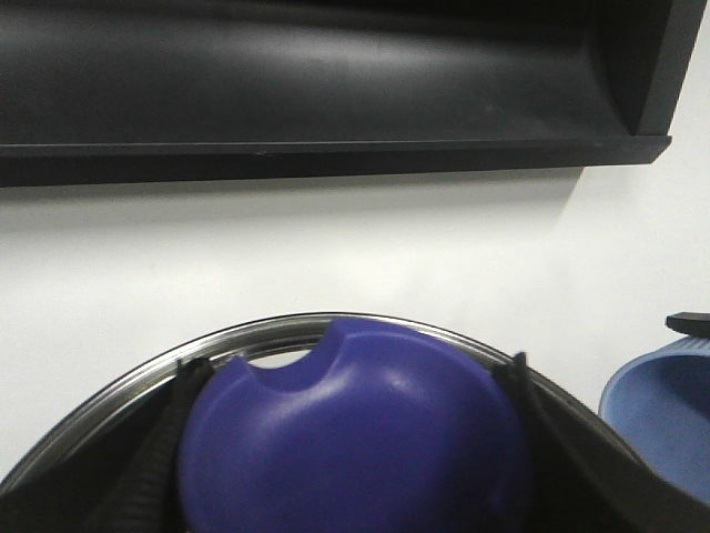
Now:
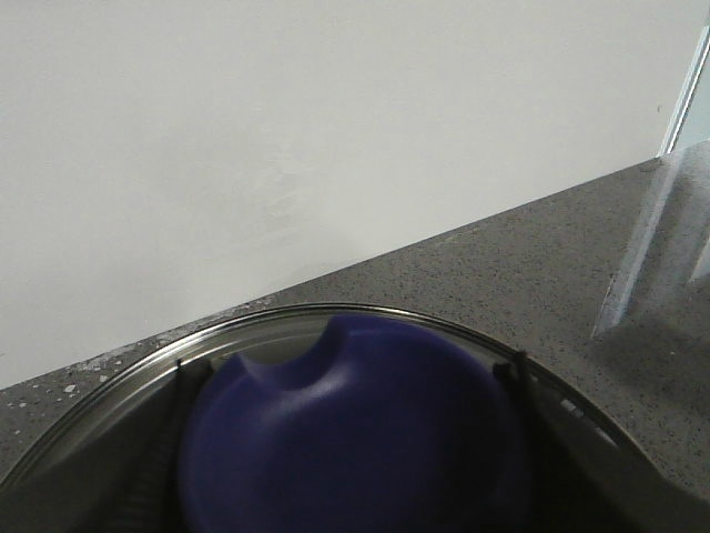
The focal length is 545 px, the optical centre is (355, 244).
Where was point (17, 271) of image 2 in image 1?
hidden
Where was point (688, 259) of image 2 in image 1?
out of view
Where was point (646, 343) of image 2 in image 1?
out of view
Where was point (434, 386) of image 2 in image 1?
moved
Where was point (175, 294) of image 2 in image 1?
hidden
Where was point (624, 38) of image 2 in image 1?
out of view
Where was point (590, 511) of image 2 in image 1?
on the gripper
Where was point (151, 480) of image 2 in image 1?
on the gripper
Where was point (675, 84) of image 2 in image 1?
out of view
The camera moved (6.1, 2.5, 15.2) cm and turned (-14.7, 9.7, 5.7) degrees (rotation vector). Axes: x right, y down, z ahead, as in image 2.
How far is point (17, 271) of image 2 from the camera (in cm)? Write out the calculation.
In image 1: hidden, so can't triangulate
Depth by eye ~ 31.6 cm
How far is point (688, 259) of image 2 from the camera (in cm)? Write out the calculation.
In image 1: out of view, so can't triangulate
Depth by eye ~ 49.7 cm
